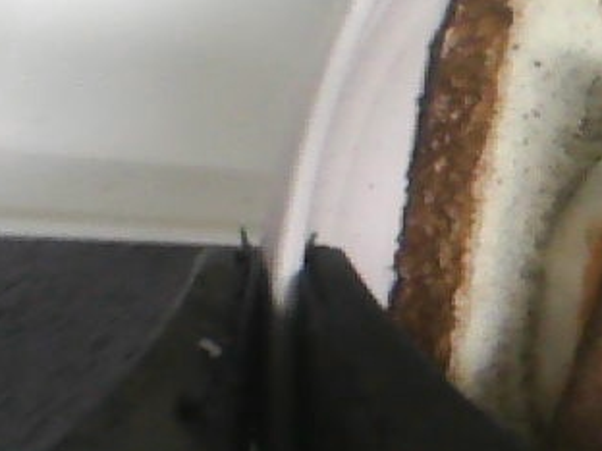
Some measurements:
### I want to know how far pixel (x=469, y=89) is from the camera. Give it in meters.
0.146 meters

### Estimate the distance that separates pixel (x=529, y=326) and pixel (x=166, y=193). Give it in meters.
0.107 meters

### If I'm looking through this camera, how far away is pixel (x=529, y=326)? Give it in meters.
0.149 meters

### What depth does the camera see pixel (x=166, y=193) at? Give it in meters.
0.229 meters

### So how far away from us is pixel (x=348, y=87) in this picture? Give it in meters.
0.140 meters

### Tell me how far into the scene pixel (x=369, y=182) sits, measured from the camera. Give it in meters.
0.147 meters

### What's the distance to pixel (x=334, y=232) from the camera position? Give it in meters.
0.143 meters

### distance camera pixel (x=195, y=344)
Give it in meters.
0.097 meters

